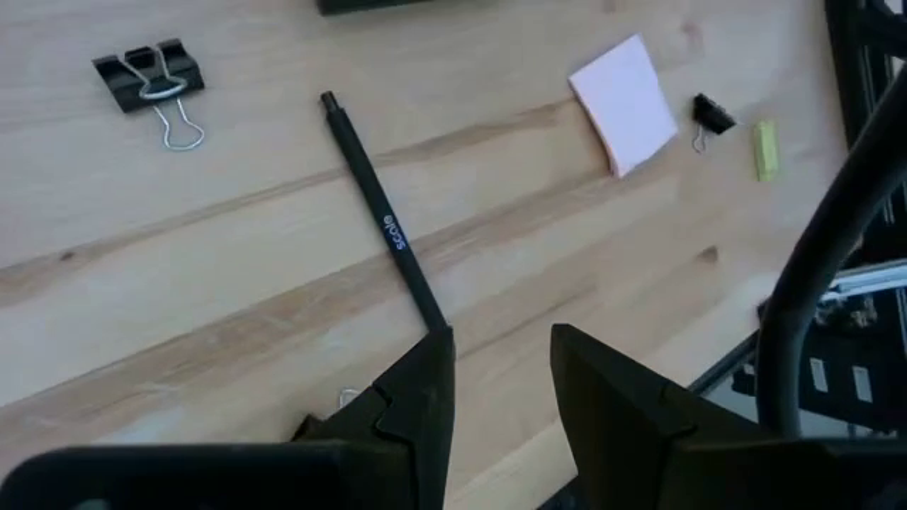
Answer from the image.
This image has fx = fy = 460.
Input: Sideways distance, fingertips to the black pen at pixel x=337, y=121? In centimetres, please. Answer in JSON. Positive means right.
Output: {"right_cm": -6.8}
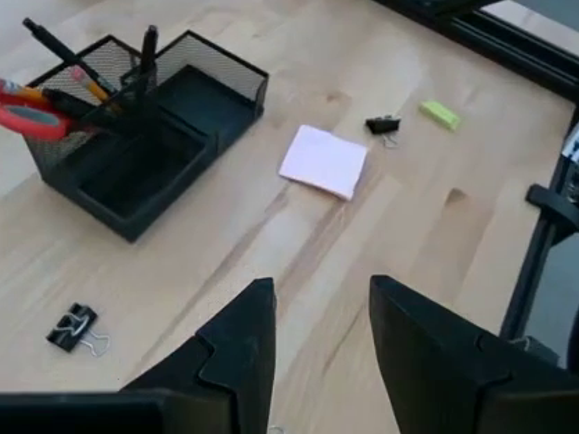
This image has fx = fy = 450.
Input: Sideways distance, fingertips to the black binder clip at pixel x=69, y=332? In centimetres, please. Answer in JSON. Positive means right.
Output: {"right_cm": -16.1}
